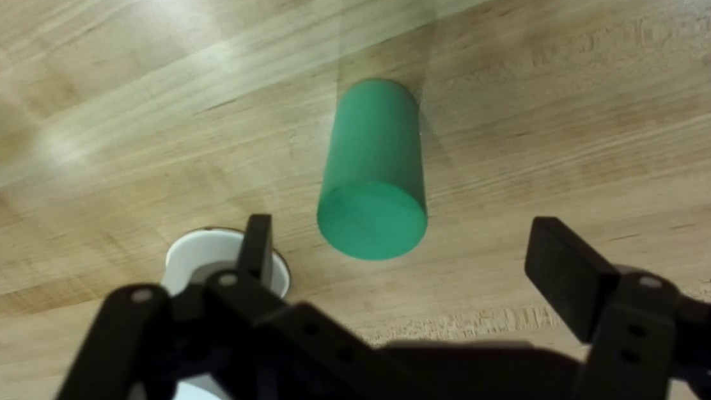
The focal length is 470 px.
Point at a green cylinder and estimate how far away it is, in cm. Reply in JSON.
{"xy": [373, 217], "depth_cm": 15.6}
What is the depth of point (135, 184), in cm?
27.9
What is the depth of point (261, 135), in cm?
24.6
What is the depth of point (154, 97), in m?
0.241
